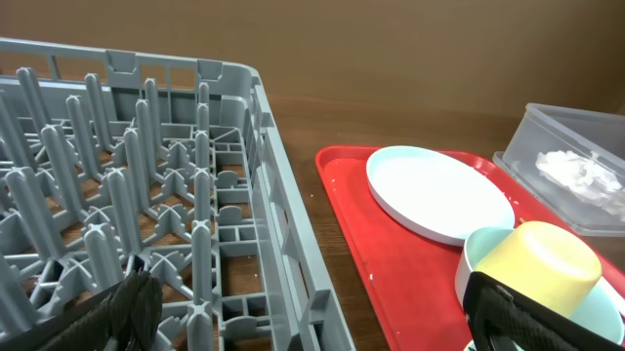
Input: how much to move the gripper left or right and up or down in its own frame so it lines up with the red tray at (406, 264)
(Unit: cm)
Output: 9.1 right and 14.1 down
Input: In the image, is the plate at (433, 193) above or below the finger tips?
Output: above
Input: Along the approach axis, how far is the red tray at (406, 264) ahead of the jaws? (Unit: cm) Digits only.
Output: 16.9
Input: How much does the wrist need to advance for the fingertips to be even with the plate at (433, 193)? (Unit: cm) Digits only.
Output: 29.1
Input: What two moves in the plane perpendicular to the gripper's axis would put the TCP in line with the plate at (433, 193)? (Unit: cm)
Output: 15.6 right and 12.9 down
